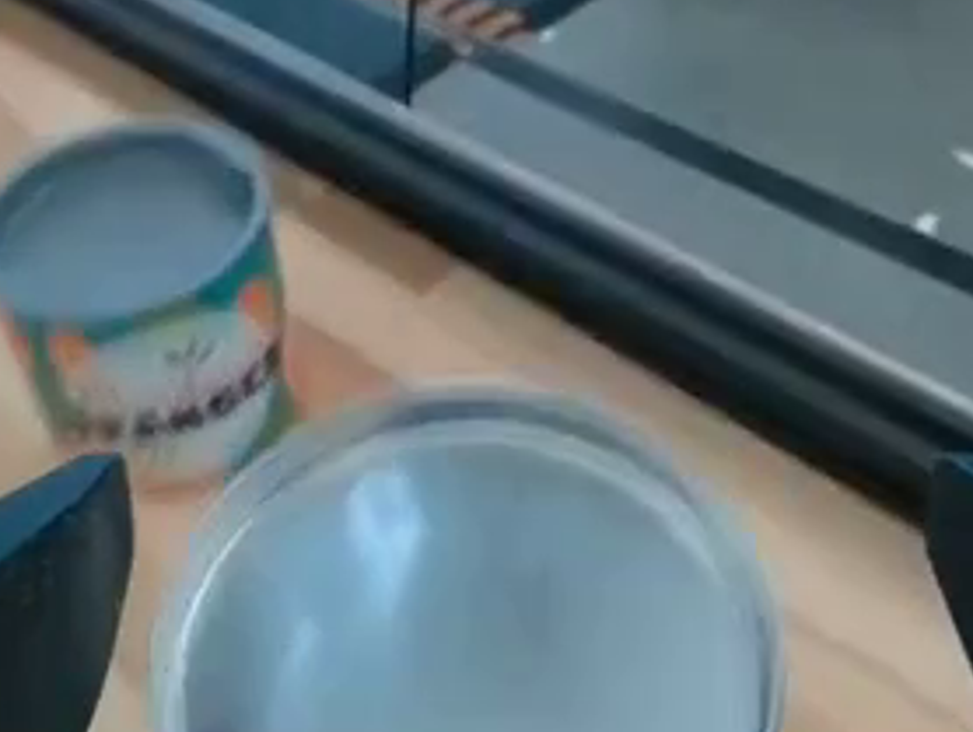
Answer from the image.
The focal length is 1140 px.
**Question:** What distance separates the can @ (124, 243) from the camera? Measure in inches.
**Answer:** ~9.4in

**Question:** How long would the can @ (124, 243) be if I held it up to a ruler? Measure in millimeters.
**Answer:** ~80mm

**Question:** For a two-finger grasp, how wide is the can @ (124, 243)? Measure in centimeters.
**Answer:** ~5.6cm

